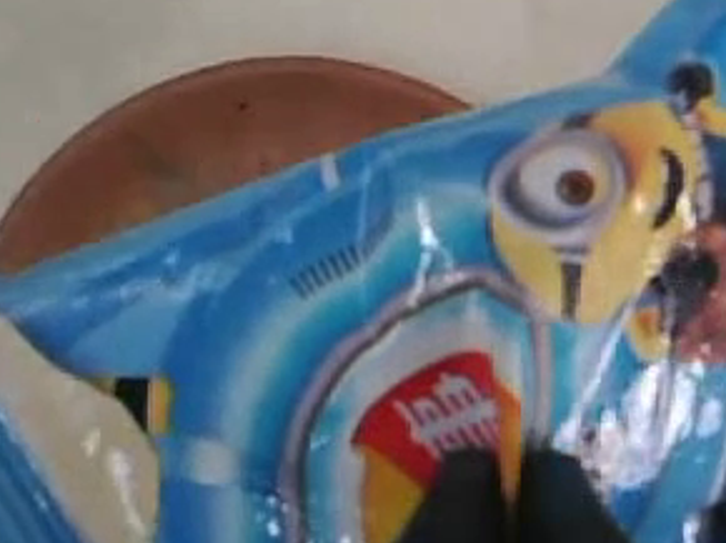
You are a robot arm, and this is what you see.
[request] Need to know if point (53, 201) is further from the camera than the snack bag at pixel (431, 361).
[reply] Yes
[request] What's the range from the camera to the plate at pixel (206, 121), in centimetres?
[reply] 26.6 cm
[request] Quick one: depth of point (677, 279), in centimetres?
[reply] 13.6 cm
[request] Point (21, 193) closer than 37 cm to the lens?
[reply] Yes
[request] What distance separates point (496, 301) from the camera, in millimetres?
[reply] 135 mm
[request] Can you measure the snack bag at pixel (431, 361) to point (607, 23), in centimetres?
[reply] 15.1 cm
